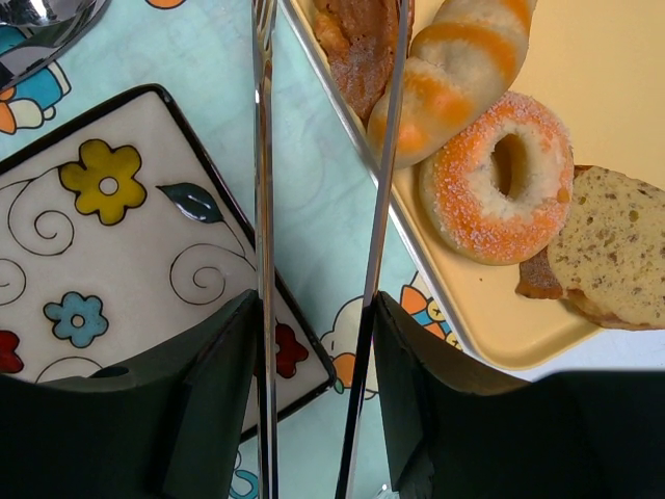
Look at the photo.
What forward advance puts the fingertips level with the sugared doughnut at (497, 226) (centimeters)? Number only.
7.0
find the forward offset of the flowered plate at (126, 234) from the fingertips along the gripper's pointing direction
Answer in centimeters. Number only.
8.1
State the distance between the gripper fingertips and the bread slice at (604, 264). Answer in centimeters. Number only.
18.9
